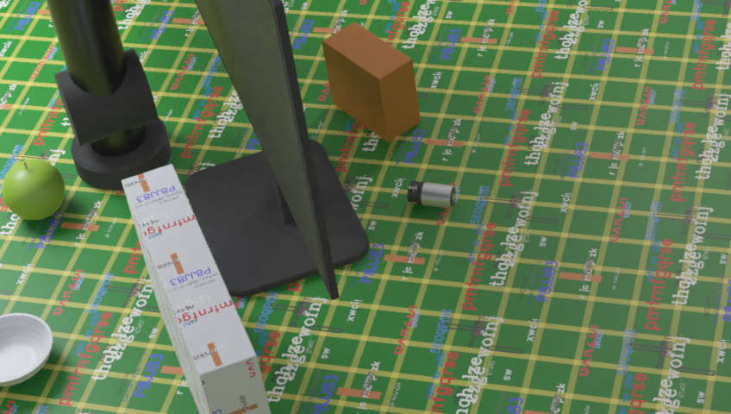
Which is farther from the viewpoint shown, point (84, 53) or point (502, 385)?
point (84, 53)

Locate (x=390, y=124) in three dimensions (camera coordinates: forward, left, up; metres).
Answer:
(2.055, -0.030, 0.097)

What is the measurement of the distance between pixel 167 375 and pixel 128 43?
59.3 cm

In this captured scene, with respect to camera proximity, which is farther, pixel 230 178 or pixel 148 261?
pixel 230 178

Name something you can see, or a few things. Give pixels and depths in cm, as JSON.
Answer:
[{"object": "monitor", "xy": [247, 184], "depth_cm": 203.0}, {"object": "box", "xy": [194, 298], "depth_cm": 163.3}]

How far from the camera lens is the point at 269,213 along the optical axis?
6.527ft

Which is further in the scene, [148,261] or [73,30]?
[73,30]

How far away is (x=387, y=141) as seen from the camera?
81.40 inches

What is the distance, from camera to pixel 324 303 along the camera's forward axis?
1.889 m

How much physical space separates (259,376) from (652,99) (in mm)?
705

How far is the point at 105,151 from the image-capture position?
6.737 feet

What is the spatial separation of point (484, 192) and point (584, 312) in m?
0.220

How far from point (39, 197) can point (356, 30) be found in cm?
42.0

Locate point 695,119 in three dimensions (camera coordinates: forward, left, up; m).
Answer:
(2.032, -0.384, 0.102)

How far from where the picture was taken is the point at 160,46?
2263mm

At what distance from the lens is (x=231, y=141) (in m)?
2.106

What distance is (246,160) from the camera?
2061 mm

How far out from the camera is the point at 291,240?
1953mm
